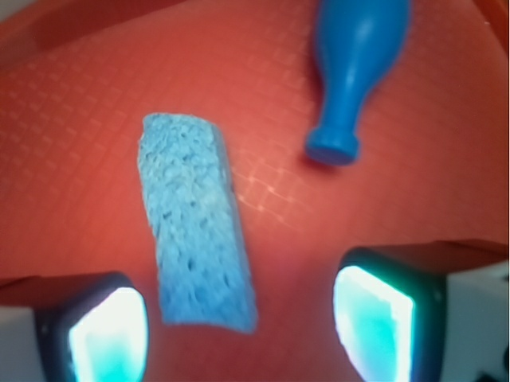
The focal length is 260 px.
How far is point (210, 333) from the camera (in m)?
0.10
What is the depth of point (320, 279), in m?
0.10
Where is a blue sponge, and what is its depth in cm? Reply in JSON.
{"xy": [198, 227], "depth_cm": 7.9}
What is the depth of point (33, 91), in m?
0.11
